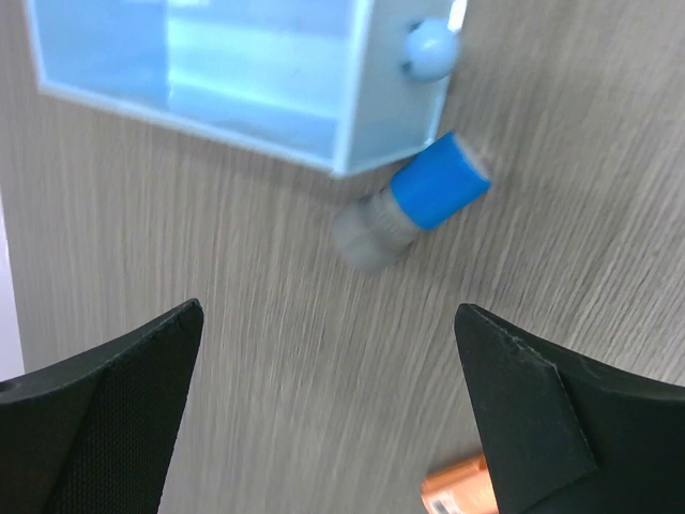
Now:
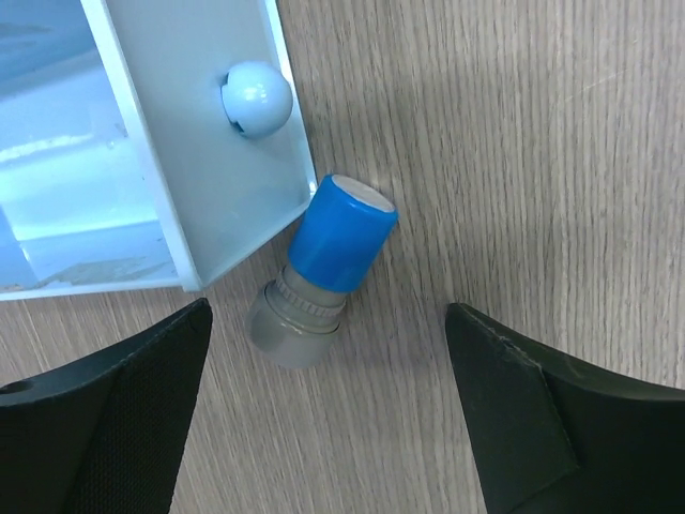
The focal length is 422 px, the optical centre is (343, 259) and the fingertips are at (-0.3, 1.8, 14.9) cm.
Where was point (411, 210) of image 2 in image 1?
[501, 187]
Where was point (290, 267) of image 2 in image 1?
[390, 191]
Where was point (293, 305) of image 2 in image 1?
[379, 221]
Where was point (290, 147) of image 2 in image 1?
[430, 96]
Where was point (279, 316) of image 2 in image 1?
[365, 226]
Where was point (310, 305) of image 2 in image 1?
[392, 226]
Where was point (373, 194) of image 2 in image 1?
[477, 161]
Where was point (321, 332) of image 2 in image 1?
[389, 248]
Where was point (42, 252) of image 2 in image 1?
[188, 96]
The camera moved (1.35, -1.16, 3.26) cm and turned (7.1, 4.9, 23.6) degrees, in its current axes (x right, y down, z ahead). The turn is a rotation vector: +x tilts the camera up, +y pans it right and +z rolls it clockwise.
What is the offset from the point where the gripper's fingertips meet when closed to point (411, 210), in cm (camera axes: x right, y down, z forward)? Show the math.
Same point in image 1: (501, 187)
Lens distortion: small
Without the rotation = (501, 187) rotated by (-7.1, -4.9, -23.6) degrees = (430, 192)
Disparity in x = 430 - 411 = 19 px
Pixels from centre = 430 - 343 = 87 px
Depth = (focal length * move right - pixels from centre * move ahead) / disparity = (422 * 1.35 - 87 * 3.26) / 19 = (569.7 - 283.62) / 19 = 286.08 / 19 = 15.1 cm
Right of the camera = (x - centre x) * depth / focal length = (411 - 343) * 15.1 / 422 = 2.4 cm
Down from the camera = (y - centre y) * depth / focal length = (210 - 259) * 15.1 / 422 = -1.8 cm
Offset = (right, down, depth) - fingertips = (2.4, -1.8, 15.1) - (-0.3, 1.8, 14.9) = (2.7, -3.6, 0.2) cm
Would closing now pinch that exact spot? no
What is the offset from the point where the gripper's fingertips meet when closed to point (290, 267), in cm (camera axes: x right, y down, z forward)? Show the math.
Same point in image 1: (390, 191)
Lens distortion: small
Without the rotation = (390, 191) rotated by (-7.1, -4.9, -23.6) degrees = (334, 237)
Disparity in x = 334 - 290 = 44 px
Pixels from centre = 334 - 343 = -9 px
Depth = (focal length * move right - pixels from centre * move ahead) / disparity = (422 * 1.35 - (-9) * 3.26) / 44 = (569.7 - (-29.34)) / 44 = 599.04 / 44 = 13.6 cm
Right of the camera = (x - centre x) * depth / focal length = (290 - 343) * 13.6 / 422 = -1.7 cm
Down from the camera = (y - centre y) * depth / focal length = (267 - 259) * 13.6 / 422 = 0.3 cm
Offset = (right, down, depth) - fingertips = (-1.7, 0.3, 13.6) - (-0.3, 1.8, 14.9) = (-1.4, -1.5, -1.3) cm
Would closing now pinch that exact spot? no
